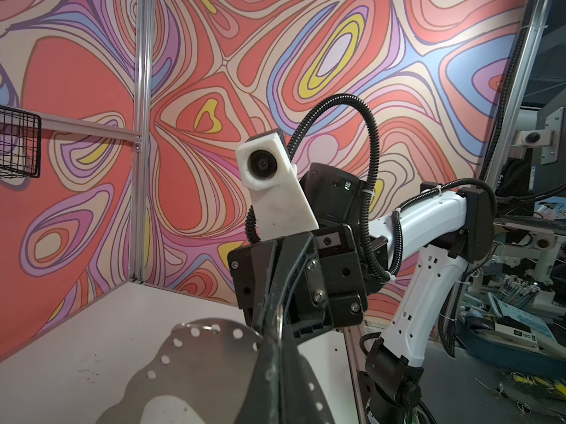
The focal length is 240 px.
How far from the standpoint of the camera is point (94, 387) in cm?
44.4

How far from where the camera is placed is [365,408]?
0.47 meters

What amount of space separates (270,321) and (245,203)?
26.35 inches

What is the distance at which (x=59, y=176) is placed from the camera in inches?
21.85

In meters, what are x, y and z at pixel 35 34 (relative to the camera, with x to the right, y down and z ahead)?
(-0.507, -0.341, 0.467)

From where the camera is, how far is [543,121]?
2.050ft

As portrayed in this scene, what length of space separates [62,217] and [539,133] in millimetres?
1190

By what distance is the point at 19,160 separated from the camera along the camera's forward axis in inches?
17.87

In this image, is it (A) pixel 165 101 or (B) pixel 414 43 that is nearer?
(B) pixel 414 43

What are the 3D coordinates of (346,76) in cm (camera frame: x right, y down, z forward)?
(17.5, -35.1, 65.5)

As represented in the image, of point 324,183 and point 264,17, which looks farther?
point 264,17

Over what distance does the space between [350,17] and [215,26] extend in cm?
37.8

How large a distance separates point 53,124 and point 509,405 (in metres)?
1.17

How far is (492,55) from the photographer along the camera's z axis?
0.61 m

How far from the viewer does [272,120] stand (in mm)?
700

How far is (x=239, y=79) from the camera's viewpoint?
2.276ft

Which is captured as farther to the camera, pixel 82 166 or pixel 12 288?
pixel 82 166
